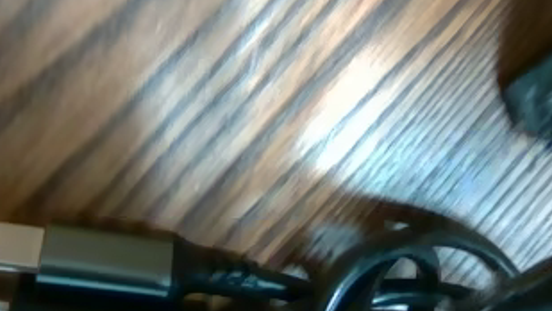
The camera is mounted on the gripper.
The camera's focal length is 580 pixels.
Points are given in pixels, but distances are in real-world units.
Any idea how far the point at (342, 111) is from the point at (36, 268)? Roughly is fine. approx. 6 cm
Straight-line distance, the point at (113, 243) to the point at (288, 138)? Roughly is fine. approx. 4 cm
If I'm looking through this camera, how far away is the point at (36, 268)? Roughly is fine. approx. 9 cm
